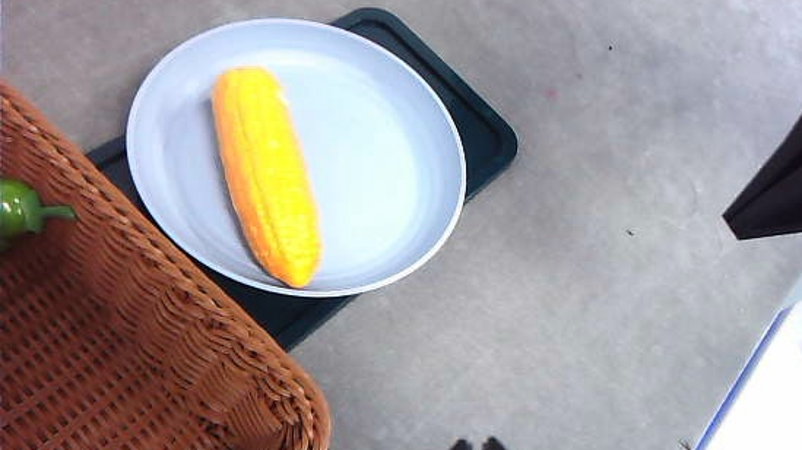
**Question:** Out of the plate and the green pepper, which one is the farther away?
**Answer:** plate

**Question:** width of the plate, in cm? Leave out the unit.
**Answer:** 21

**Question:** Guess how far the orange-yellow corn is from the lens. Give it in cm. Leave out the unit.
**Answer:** 39

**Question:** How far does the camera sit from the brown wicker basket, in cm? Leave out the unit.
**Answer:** 34

